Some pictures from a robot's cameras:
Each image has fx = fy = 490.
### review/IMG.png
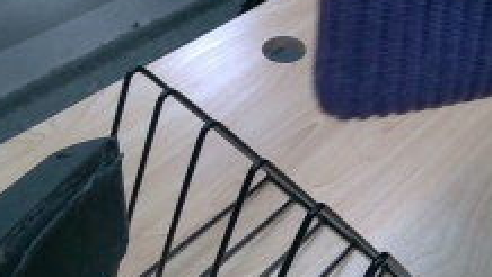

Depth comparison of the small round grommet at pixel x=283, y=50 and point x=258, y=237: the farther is the small round grommet at pixel x=283, y=50.
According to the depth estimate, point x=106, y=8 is 167.3 cm from the camera.
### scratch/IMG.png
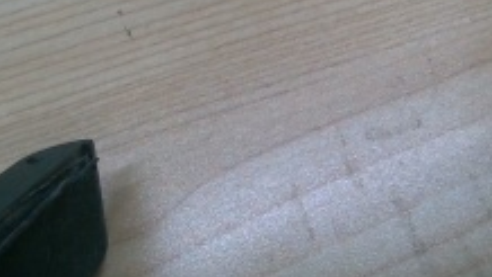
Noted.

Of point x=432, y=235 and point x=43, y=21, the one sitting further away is point x=43, y=21.
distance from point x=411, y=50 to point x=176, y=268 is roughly 6.9 cm
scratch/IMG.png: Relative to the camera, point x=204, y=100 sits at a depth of 10.8 cm.
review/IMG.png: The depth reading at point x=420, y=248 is 36.5 cm.
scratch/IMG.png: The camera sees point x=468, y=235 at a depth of 9.4 cm.
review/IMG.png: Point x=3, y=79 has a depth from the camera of 143.5 cm.
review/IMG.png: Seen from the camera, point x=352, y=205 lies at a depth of 39.5 cm.
